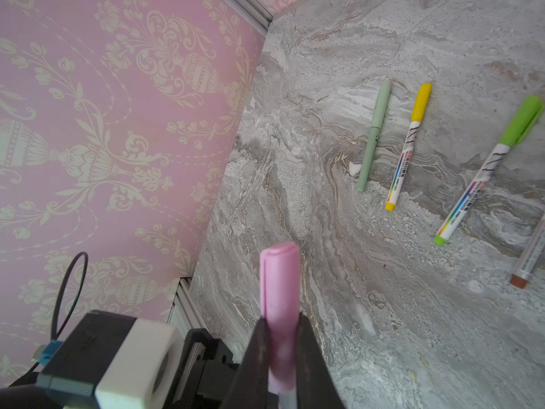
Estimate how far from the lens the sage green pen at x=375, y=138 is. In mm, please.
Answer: Its depth is about 297 millimetres.
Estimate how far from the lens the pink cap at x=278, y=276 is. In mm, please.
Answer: Its depth is about 81 millimetres.
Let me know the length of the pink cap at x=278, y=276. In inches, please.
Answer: I'd say 2.2 inches.
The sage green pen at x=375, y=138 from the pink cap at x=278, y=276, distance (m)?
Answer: Approximately 0.267 metres.
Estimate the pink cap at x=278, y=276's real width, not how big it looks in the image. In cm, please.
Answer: Something like 1.3 centimetres.
